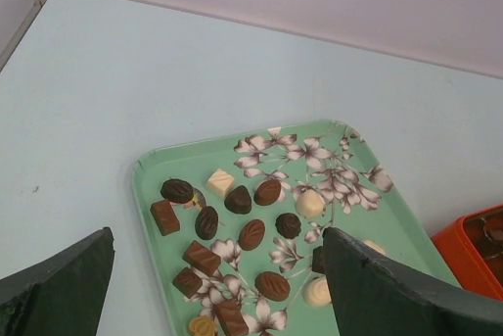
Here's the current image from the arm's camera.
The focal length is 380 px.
Determine the axial distance between the fingertips and the dark chocolate near (239,199). Use a full sentence.
In the pointing direction, the distance still to close between the jaws and the dark chocolate near (239,199) is 0.180 m.
What's the fingertip-to-target distance if the target is the tray near (321,155)? Use a full sentence.
The tray near (321,155) is located 0.376 m from the end effector's fingertips.
Is the dark chocolate near (239,199) to your left, gripper-wise?
no
